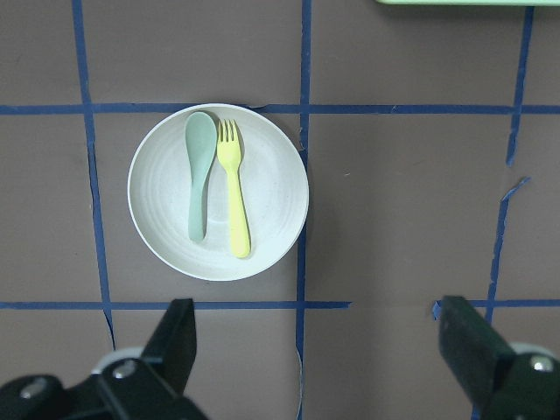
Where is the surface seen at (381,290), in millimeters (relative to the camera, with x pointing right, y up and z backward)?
(116, -102, -506)

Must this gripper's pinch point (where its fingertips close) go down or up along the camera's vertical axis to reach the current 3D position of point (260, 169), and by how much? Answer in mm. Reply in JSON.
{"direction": "up", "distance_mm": 83}

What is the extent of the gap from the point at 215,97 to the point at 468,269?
1.191ft

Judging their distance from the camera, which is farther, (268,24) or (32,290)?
(32,290)

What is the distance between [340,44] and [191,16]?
16.0 centimetres

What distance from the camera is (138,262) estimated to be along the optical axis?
1.616 ft

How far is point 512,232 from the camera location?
0.492m

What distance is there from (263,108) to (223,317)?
0.851 feet

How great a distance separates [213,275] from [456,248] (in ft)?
0.959

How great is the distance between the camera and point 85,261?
1.604 feet

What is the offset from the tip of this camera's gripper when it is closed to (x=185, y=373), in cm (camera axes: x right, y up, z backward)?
(-4.4, -1.4, 2.9)

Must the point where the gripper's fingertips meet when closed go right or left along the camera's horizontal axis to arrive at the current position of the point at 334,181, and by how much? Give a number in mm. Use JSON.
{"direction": "right", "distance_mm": 44}

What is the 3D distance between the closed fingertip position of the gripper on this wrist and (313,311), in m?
0.364

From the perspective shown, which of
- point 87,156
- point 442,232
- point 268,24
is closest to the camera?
point 268,24

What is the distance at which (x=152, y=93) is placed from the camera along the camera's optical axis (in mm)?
447

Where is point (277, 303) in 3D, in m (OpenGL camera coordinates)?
(-0.012, -0.117, -0.508)

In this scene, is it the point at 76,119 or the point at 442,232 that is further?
the point at 442,232

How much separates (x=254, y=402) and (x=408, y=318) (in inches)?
9.03

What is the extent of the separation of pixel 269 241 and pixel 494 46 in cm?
32.7

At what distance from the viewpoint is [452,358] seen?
0.133 metres

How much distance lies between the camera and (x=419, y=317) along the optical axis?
20.28 inches

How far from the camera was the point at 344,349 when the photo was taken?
52.4cm

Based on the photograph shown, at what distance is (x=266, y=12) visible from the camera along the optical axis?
1.407ft

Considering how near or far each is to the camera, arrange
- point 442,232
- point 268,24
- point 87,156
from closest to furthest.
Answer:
point 268,24, point 87,156, point 442,232

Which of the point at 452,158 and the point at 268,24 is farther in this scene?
the point at 452,158

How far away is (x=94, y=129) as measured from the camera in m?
0.454

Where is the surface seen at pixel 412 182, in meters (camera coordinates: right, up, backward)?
(0.145, 0.031, -0.475)
